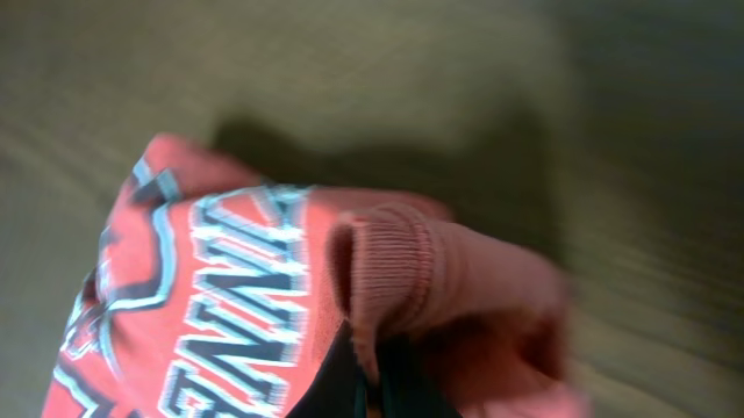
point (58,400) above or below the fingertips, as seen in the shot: below
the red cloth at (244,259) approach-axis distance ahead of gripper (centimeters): 4.6
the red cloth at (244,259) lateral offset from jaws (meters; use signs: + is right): -0.046
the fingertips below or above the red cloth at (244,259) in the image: below
